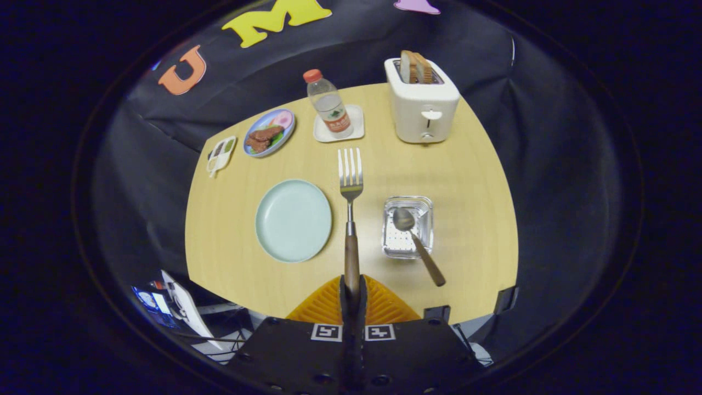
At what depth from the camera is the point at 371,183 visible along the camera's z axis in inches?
14.52

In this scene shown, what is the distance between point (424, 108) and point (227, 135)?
770 millimetres

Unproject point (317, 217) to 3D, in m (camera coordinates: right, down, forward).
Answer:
(-0.082, 0.041, 0.364)

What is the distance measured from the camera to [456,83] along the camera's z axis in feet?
1.631

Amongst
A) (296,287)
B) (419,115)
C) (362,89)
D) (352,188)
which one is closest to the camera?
(352,188)

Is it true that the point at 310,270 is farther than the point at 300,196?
No

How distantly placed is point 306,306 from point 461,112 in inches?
22.83

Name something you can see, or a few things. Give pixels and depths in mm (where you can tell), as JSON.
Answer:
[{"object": "pale green plate", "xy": [293, 219], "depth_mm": 376}, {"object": "fork", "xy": [351, 181], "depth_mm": 180}, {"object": "white toaster", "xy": [422, 101], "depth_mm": 231}, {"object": "water bottle", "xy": [329, 107]}, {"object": "wire cutlery holder", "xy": [396, 242]}, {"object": "white coaster", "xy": [356, 120], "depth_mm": 429}]

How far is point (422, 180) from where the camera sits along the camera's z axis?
1.141ft

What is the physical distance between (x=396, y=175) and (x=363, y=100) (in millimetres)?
313

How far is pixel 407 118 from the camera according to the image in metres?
0.285

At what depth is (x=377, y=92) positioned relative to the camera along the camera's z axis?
0.461 meters

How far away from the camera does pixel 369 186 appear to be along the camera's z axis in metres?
0.367

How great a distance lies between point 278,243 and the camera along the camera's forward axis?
364mm

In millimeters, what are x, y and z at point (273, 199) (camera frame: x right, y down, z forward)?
(-200, -3, 395)

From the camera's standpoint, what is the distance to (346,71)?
0.496 m

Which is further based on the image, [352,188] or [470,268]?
[470,268]

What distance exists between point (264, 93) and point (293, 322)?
83.7cm
